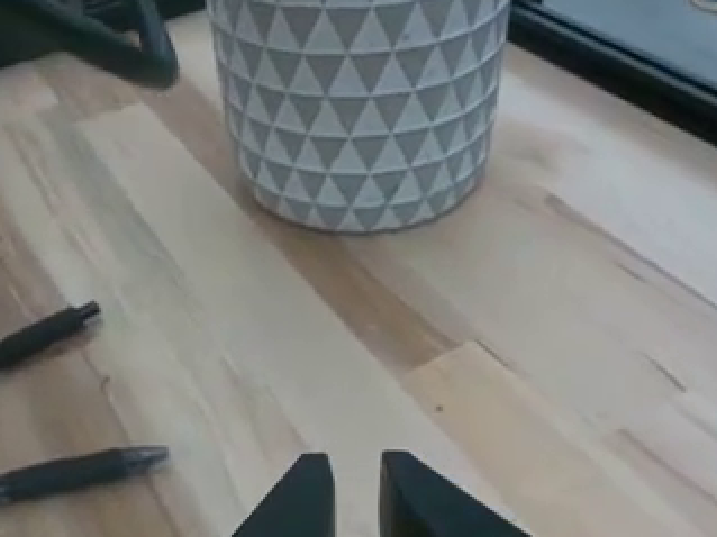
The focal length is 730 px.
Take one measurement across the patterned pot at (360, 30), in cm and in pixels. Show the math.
Real size ≈ 11.8 cm
Edges: (223, 87), (495, 87)
Apparent size = 495 - 223 = 272 px
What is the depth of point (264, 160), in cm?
33.3
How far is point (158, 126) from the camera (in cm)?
42.8
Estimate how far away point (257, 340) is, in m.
0.302
